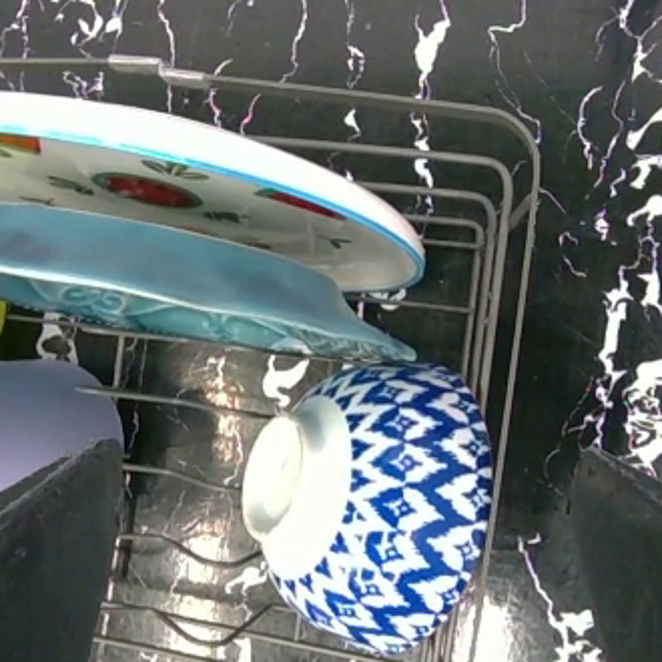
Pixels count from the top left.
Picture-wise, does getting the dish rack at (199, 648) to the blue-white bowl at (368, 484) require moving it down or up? up
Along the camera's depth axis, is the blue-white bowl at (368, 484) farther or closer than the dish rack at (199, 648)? closer
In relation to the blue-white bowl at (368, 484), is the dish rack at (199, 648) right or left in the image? left
